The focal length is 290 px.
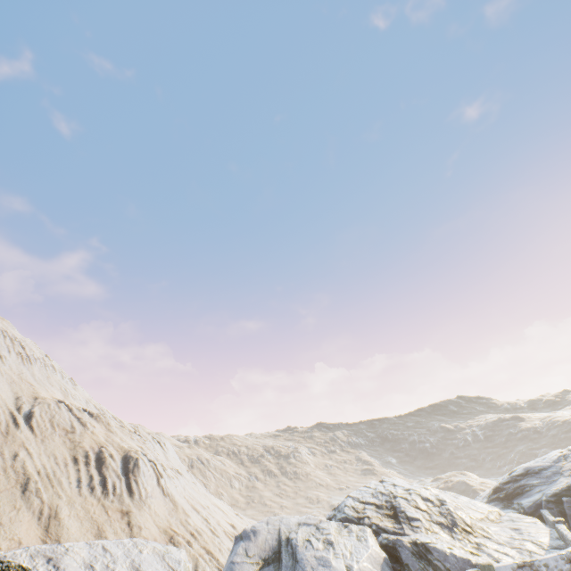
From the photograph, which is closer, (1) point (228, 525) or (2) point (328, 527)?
(2) point (328, 527)

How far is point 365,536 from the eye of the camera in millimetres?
18141

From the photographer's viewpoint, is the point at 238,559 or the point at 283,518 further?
the point at 283,518

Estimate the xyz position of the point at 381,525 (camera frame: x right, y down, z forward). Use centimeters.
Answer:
(698, 1750, 2078)

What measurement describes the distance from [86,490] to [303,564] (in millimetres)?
27616

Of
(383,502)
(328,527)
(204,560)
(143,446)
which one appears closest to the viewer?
(328,527)

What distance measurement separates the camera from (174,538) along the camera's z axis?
28.9 m

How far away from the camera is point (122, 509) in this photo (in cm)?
3008

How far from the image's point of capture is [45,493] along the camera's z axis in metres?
27.9

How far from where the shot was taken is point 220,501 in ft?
229

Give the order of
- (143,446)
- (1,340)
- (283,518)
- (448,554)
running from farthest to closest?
(1,340) → (143,446) → (283,518) → (448,554)

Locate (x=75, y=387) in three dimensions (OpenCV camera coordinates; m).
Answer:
(-45.74, 22.24, 62.16)

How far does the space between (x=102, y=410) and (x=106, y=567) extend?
60.4 metres

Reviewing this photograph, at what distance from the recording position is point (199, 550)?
94.0 feet

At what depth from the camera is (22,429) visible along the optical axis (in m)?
35.1

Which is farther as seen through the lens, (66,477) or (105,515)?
(66,477)

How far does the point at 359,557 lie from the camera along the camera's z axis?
16.2m

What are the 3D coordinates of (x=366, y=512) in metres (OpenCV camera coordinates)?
(6.40, 17.99, 22.62)

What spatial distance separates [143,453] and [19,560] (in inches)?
1359

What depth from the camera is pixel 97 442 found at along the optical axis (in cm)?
3906

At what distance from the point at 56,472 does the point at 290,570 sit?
29961 mm

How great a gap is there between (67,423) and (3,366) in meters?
18.1

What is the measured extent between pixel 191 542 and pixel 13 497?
17.1 meters
